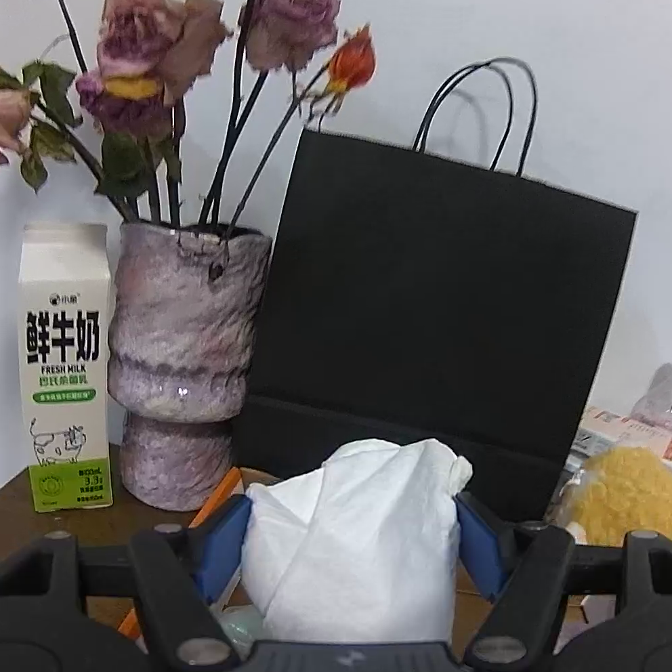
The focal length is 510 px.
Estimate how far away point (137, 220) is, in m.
0.352
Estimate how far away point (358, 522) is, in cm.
12.3
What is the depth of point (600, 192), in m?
0.422
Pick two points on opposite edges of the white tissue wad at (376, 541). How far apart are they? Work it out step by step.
Actual size ≈ 5.8 cm
Edge pixels: (244, 541), (459, 541)
Size in pixels = 459 - 244 = 215 px
